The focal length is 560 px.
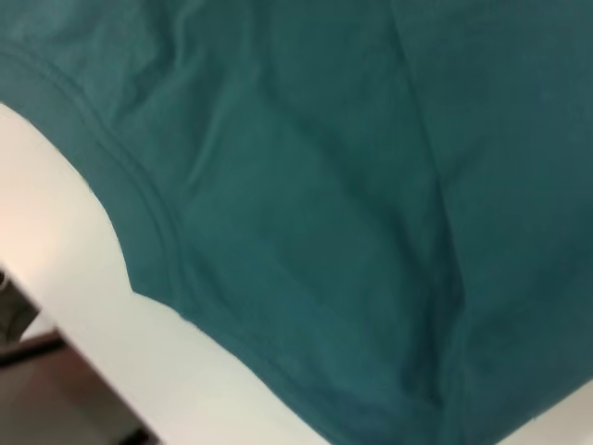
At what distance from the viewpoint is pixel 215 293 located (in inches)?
9.03

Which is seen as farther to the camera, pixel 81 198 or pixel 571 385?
pixel 81 198

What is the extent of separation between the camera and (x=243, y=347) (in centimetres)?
22.6

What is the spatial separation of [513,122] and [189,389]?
0.168 metres

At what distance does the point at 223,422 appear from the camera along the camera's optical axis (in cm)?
23.6

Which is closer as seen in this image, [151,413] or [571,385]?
[571,385]

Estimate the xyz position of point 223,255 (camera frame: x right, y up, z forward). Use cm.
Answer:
(-3.2, -1.3, 22.9)

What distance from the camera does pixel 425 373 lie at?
0.210 meters

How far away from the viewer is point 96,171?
0.795 feet

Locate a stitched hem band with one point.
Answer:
(139, 200)

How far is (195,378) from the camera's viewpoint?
0.784 ft

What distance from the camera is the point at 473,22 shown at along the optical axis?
0.681ft

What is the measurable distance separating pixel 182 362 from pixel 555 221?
0.158 m

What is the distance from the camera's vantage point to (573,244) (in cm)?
19.9

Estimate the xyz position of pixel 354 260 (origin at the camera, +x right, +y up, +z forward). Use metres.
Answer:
(0.020, -0.014, 0.217)

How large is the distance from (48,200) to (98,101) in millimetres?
51

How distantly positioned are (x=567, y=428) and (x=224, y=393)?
132mm
